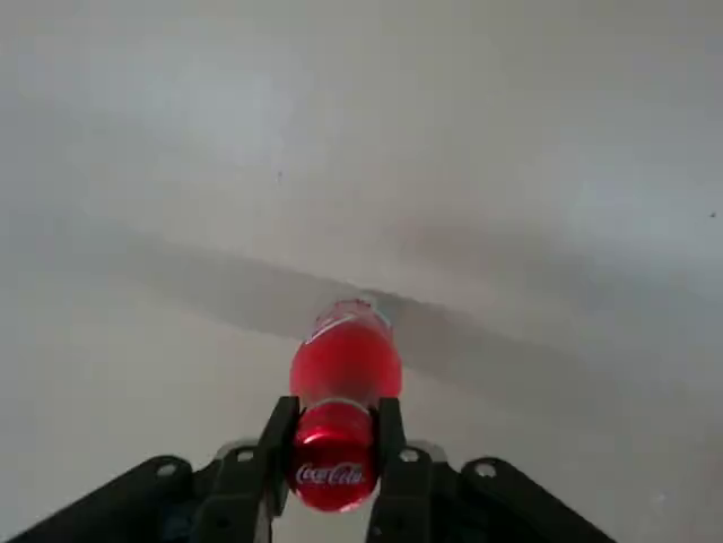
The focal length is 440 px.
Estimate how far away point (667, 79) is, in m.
0.276
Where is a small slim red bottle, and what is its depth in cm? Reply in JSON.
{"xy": [347, 364], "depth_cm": 17.3}
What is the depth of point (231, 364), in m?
0.340
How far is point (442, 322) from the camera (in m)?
0.321
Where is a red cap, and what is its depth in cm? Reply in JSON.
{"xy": [332, 475], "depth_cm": 12.2}
